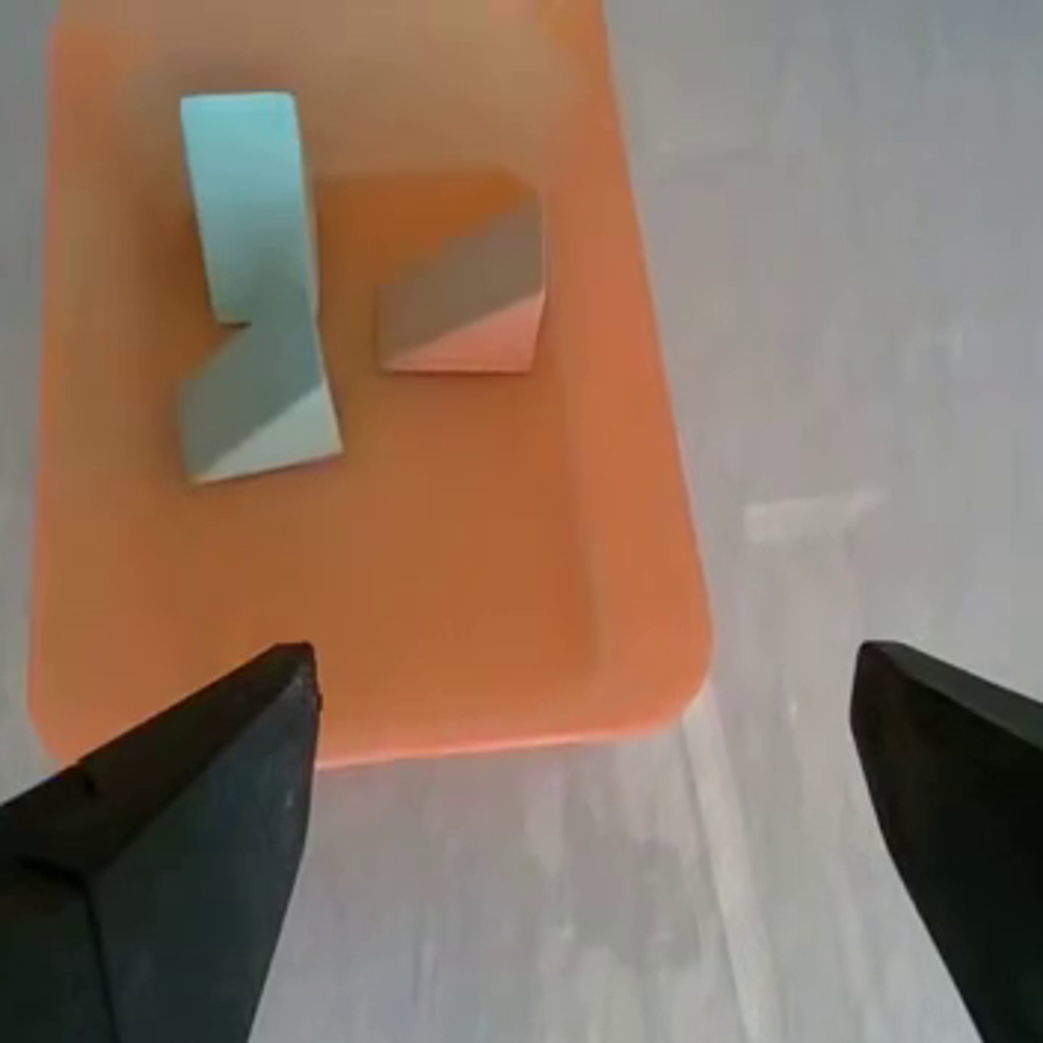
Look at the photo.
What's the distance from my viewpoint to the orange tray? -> 10.0in, roughly.
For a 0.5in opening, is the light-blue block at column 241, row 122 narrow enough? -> no
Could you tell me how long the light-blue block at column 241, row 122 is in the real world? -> My estimate is 1.9in.
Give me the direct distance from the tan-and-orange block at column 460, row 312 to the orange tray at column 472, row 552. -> About 2.4in apart.
